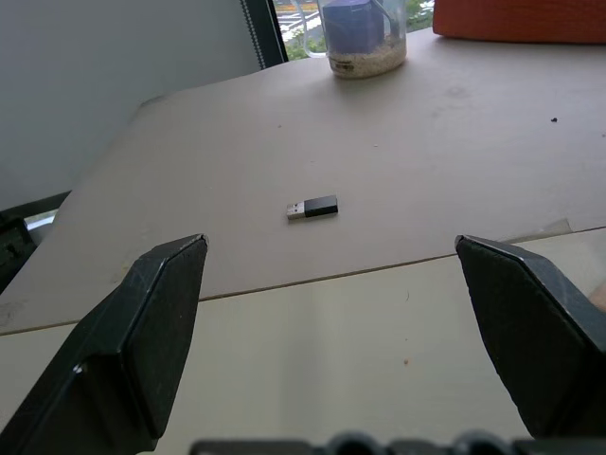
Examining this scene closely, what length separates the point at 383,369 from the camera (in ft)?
0.540

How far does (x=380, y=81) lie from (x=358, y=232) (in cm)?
26.2

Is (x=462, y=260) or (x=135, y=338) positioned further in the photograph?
(x=462, y=260)

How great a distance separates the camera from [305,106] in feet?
1.414

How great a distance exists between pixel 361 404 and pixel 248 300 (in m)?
0.090

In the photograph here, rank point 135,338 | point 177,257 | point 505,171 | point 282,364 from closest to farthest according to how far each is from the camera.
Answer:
point 135,338, point 177,257, point 282,364, point 505,171

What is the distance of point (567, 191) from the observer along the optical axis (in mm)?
225

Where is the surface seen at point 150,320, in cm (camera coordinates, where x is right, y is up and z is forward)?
(-2.7, -1.6, 6.6)

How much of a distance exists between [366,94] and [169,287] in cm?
38.5

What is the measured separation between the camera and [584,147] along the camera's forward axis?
0.824 feet

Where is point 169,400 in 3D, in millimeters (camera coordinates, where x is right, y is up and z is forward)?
(-26, -34, 74)

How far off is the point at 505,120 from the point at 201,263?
288mm

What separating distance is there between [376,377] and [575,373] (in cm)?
11.0

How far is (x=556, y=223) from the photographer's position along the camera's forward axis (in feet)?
0.687

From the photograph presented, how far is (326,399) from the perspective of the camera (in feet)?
0.532

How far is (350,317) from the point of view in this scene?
7.61 inches

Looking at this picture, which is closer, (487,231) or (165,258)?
(165,258)

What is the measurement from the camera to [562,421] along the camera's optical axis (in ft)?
0.211

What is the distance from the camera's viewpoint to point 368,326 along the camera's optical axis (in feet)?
0.609

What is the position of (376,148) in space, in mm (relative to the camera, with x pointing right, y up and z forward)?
(61, 68, 314)

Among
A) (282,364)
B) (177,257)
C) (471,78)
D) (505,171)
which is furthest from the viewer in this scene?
(471,78)

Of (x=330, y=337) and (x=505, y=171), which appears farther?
(x=505, y=171)

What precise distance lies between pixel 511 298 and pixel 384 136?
26.6cm
